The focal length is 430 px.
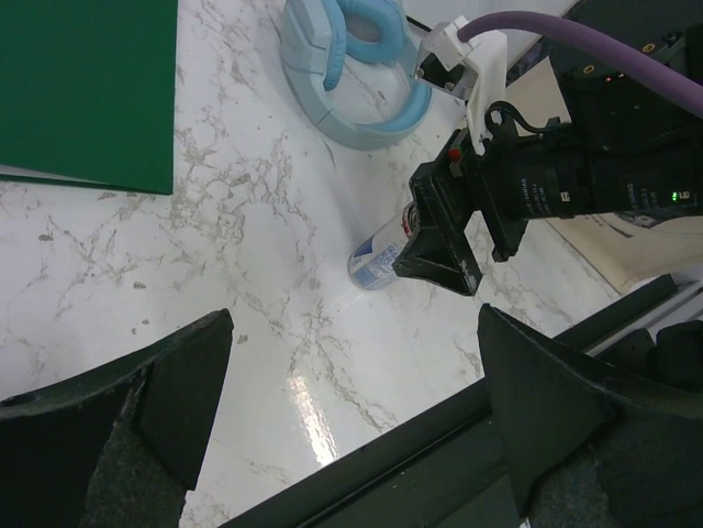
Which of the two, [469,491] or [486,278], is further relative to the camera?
[486,278]

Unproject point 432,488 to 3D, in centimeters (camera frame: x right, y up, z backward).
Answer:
(7.6, -22.5, -43.1)

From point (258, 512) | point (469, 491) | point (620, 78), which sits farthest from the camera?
point (469, 491)

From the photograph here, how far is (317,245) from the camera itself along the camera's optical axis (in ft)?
1.536

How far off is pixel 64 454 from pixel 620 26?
0.785 ft

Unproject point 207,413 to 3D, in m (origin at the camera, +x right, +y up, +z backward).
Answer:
(-0.045, -0.044, -0.127)

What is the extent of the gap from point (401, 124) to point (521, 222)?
26.7cm

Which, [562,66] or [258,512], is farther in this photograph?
[258,512]

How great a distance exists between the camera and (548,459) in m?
0.093

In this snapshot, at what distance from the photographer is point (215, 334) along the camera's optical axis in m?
0.134

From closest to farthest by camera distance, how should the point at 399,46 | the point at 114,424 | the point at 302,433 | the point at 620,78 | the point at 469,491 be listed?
1. the point at 114,424
2. the point at 620,78
3. the point at 302,433
4. the point at 469,491
5. the point at 399,46

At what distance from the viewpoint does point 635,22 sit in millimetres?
181

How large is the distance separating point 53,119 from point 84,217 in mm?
87

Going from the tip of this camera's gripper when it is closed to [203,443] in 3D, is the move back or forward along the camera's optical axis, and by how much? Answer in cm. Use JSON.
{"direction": "back", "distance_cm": 2.5}

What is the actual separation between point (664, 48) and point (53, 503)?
0.235 m

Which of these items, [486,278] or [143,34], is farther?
[486,278]

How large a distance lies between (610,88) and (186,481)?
0.721 ft

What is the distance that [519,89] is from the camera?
52.2 cm

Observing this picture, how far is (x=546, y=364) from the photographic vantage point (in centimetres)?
9.3

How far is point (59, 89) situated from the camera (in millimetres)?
382

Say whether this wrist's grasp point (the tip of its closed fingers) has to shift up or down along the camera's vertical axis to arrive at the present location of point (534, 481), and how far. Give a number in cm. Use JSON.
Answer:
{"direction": "down", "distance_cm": 3.3}

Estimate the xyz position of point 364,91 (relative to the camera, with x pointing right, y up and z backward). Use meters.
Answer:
(0.009, 0.229, -0.564)

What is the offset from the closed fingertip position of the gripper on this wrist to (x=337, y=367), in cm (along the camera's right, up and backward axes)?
(-1.8, -8.5, -28.5)

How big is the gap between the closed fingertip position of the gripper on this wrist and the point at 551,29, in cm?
14.4

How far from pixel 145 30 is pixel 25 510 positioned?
0.511 metres

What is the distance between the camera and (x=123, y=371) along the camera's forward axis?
0.093 meters

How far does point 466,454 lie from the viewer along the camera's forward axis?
45.8 centimetres
